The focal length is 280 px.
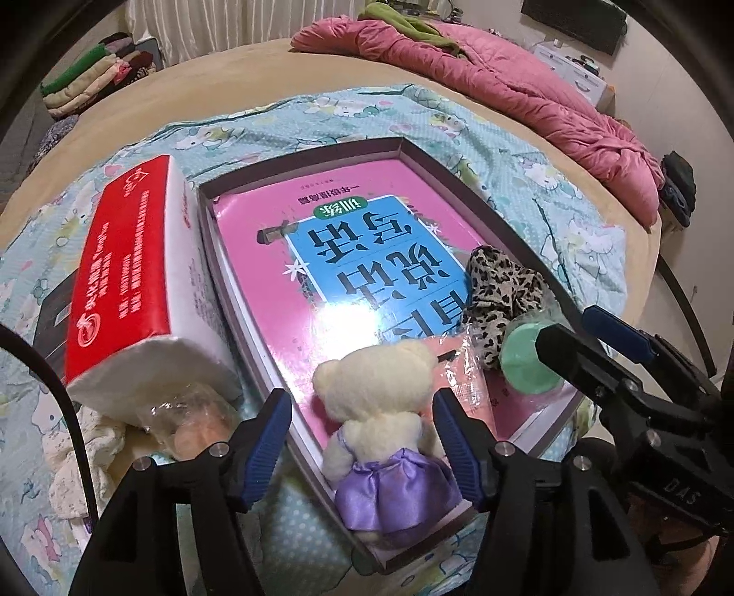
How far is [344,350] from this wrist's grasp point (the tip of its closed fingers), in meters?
0.05

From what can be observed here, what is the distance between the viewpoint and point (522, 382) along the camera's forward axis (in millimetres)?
124

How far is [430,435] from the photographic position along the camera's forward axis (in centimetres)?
12.6

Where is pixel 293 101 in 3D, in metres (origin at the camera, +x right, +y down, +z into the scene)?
(-0.120, -0.373, 0.360)

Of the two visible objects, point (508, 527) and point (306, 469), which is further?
point (306, 469)

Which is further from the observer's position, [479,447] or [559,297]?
[559,297]

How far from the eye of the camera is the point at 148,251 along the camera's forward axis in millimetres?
101

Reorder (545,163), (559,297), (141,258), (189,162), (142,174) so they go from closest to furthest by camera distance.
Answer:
(141,258)
(142,174)
(559,297)
(189,162)
(545,163)

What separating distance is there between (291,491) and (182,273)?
0.432ft

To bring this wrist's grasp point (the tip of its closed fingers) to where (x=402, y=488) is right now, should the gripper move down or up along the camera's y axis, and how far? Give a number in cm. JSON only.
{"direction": "down", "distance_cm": 3.5}

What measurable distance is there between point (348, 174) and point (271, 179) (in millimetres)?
76

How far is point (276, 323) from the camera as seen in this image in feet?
0.58

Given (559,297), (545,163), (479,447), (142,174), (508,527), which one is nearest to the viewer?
(508,527)

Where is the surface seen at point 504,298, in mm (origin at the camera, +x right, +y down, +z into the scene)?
(97, -15, 179)

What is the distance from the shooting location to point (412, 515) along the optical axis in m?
0.10

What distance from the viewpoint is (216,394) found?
11.5 centimetres

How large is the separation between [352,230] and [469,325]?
0.391ft

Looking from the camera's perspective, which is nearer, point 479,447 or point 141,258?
point 479,447

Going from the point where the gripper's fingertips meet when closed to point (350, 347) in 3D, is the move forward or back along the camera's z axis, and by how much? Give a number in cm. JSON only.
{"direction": "forward", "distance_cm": 4.4}

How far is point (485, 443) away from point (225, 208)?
0.25 meters

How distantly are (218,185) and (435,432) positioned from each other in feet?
0.82

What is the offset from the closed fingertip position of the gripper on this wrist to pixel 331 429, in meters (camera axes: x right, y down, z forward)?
(-0.018, 0.026, 0.020)

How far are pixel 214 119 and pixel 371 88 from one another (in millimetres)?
310

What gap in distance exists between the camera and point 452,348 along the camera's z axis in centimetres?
16.1

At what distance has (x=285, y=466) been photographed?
145 millimetres

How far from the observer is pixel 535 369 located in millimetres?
119

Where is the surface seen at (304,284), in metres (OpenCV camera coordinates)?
(-0.041, -0.025, 0.191)
